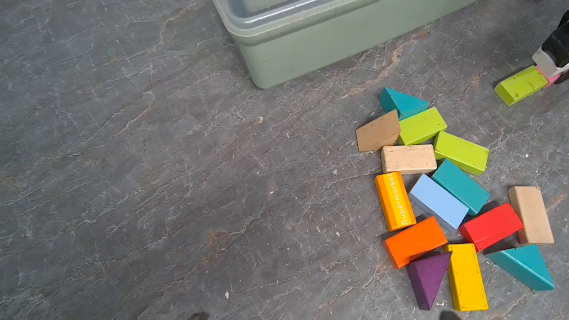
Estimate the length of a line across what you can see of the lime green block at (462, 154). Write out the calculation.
Physical size ≈ 6.3 cm
Edge pixels: (434, 143), (486, 163)
Apparent size = √((486 - 434)² + (163 - 143)²) = 56 px
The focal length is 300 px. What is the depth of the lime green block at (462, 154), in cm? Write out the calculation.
Depth = focal length · physical size / apparent size = 300 · 6.3 / 56 = 33.8 cm
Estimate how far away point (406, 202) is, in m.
0.324
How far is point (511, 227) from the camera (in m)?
0.318
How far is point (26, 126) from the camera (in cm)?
35.9
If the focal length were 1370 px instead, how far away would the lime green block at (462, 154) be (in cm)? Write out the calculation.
Depth = focal length · physical size / apparent size = 1370 · 6.3 / 56 = 154.1 cm
